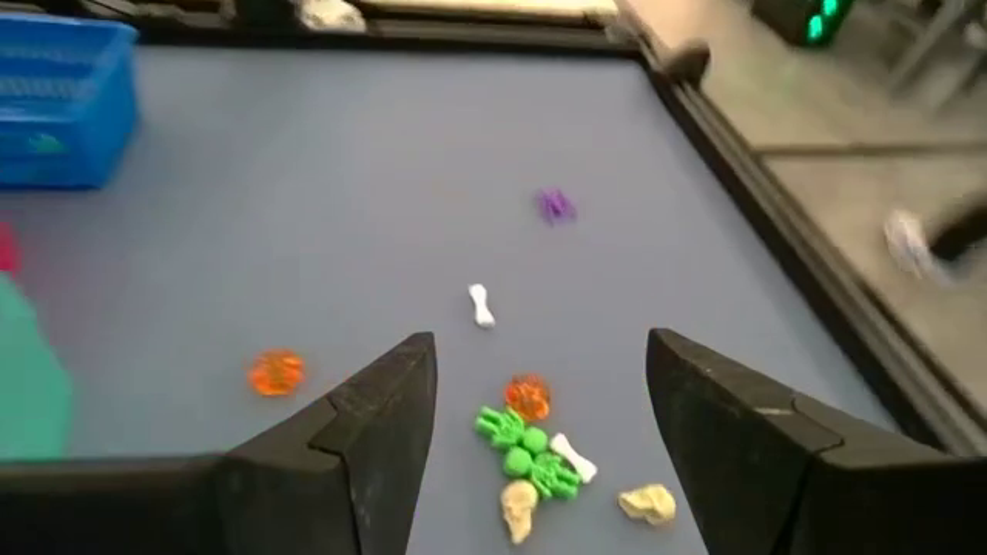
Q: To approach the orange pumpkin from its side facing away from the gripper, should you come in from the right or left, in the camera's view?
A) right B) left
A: B
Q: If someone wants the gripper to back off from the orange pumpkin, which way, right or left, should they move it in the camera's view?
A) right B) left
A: A
